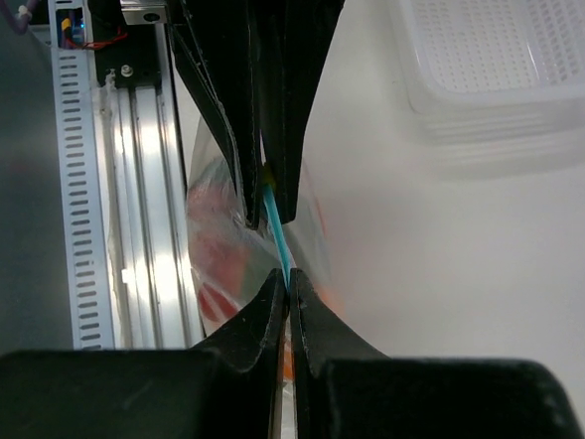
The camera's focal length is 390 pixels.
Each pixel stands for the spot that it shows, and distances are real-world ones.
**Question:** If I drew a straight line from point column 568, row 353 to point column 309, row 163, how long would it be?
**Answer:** About 384 millimeters

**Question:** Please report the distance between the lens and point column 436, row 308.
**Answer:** About 446 millimeters

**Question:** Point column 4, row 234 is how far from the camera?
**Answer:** About 407 millimeters

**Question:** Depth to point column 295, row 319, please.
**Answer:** About 97 millimeters

